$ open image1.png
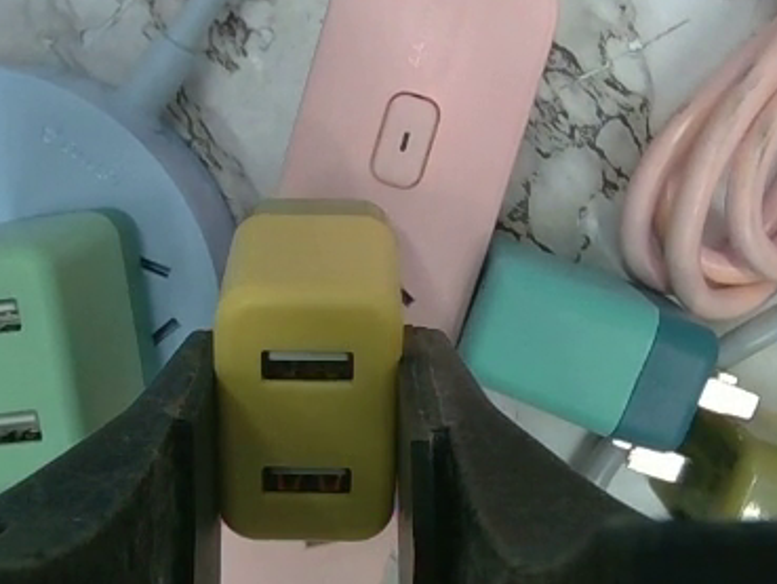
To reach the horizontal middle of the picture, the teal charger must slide left.
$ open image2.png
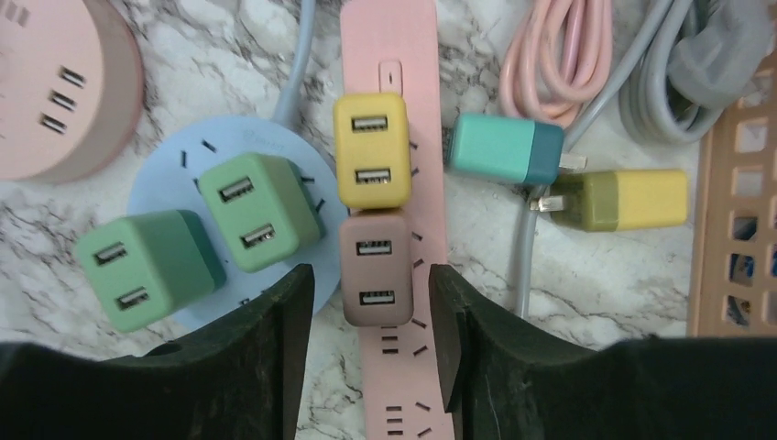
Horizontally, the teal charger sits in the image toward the right.
